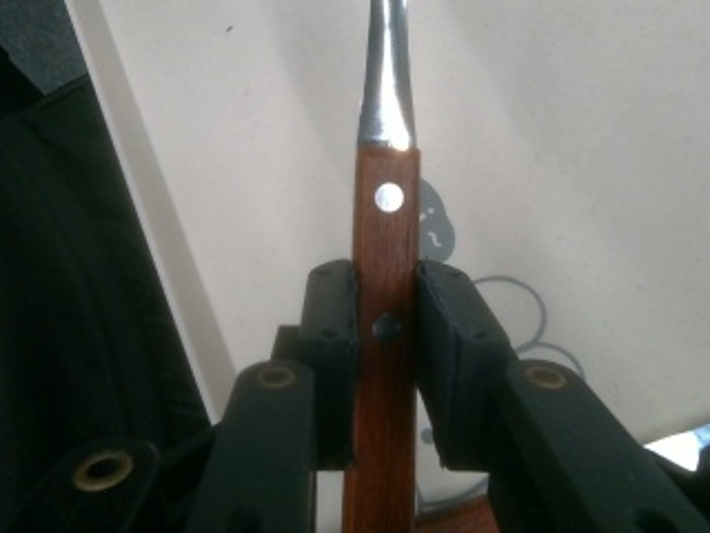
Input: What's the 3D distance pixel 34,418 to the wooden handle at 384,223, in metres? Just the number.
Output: 0.179
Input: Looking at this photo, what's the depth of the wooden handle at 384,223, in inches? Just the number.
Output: 3.7
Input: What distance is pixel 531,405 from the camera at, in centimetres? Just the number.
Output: 6.3
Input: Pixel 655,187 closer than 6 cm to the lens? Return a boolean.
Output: false
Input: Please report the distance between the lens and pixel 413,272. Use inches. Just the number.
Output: 3.7
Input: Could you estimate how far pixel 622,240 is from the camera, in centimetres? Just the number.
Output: 14.8
